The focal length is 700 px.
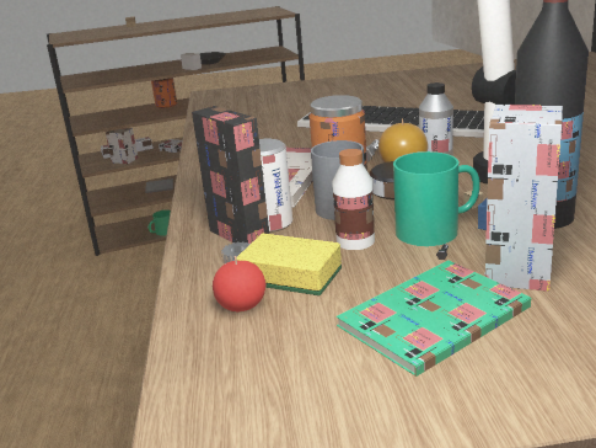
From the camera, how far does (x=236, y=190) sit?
0.92 meters

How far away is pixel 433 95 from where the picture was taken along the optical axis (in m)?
1.17

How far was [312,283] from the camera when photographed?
82.7 cm

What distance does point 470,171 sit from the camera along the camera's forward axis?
93.3 cm

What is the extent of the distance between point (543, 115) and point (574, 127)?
0.16 m

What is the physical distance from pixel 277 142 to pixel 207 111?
10.8cm

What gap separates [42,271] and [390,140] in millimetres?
1848

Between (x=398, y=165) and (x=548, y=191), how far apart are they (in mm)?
243

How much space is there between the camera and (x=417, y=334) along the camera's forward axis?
722 millimetres

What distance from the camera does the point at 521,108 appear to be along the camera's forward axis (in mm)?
770

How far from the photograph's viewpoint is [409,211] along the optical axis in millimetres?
910

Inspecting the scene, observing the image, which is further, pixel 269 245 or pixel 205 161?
pixel 205 161

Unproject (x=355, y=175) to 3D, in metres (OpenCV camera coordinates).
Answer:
(0.074, -0.063, 0.893)

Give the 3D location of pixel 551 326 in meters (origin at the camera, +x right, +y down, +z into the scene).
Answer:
(0.270, 0.109, 0.733)

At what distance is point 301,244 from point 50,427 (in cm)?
122.7

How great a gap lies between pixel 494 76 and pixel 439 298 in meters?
0.41

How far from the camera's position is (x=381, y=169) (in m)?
1.09

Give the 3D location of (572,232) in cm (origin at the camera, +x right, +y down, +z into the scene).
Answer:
(36.9, 1.1, 92.3)

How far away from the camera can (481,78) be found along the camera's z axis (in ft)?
3.44
